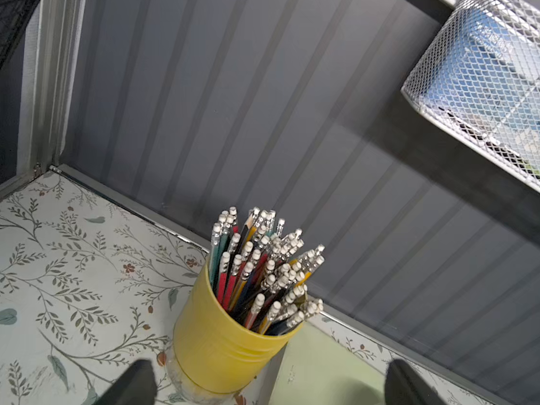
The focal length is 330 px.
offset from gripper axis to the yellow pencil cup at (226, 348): Left: 3.7cm; down: 16.8cm.
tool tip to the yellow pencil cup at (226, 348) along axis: 14.3cm.
